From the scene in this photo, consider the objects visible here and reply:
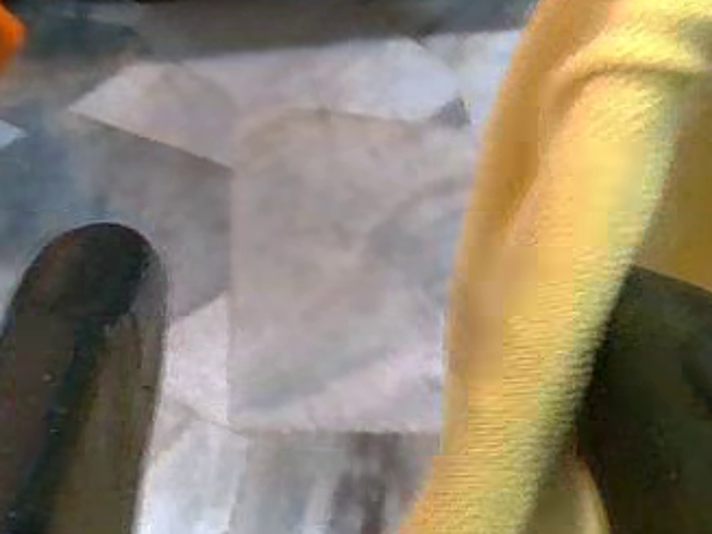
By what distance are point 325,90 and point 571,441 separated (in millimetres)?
1101

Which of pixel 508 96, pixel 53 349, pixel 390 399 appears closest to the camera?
pixel 53 349

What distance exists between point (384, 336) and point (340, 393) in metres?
0.079

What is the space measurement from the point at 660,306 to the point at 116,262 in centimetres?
5.1

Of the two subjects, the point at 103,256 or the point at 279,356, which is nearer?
the point at 103,256

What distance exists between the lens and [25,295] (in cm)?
8.0

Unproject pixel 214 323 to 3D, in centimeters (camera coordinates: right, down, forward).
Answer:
(-16.6, 6.6, 101.7)

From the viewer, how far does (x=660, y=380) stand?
0.076m

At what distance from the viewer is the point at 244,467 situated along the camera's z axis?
0.926 m

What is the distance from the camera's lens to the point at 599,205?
3.32 inches

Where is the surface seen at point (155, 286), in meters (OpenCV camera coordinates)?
(-0.021, 0.002, 0.090)

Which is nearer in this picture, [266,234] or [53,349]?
[53,349]

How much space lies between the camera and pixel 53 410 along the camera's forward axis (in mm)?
64

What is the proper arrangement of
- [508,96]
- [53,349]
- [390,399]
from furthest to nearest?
[390,399] > [508,96] > [53,349]

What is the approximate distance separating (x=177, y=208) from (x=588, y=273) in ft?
3.473

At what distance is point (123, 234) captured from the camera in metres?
0.089

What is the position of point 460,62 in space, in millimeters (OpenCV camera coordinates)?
(134, -266, 1143)

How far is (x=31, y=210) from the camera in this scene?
45.66 inches

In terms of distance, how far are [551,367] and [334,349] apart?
0.895 m

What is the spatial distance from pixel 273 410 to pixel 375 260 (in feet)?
0.685

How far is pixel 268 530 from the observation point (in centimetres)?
88.9

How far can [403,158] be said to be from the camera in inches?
42.50

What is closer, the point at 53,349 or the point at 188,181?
the point at 53,349
